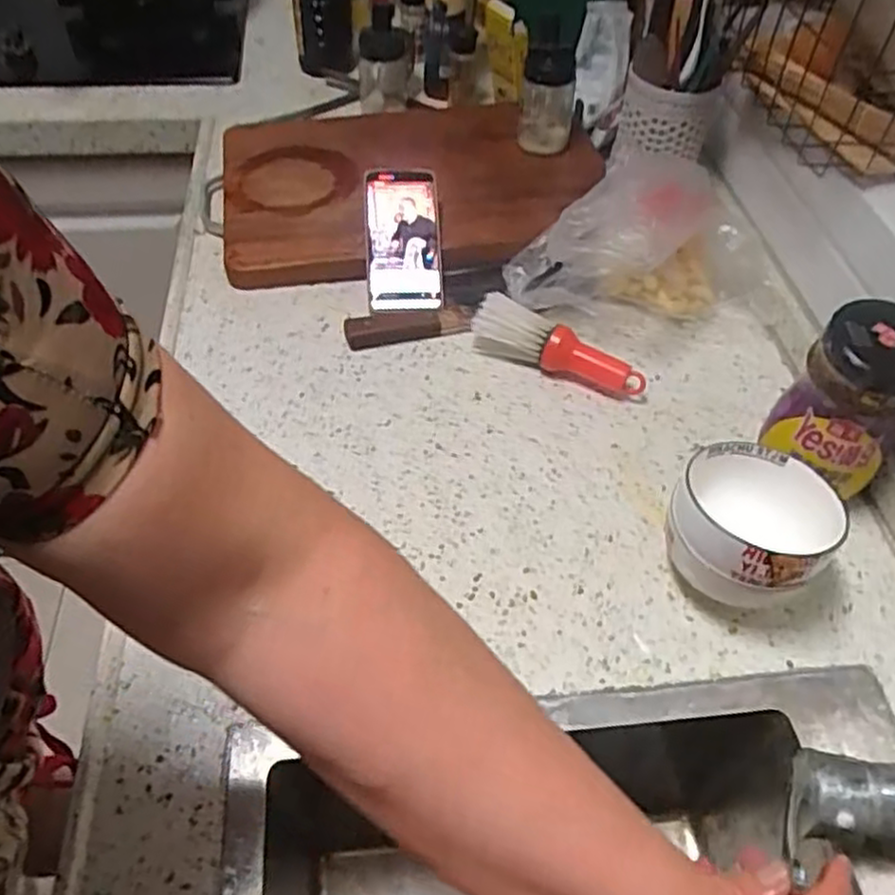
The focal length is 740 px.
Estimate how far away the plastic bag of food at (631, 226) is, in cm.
69.1
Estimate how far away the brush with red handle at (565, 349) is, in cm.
67.7
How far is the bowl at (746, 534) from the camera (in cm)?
52.8
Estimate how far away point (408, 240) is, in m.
0.741
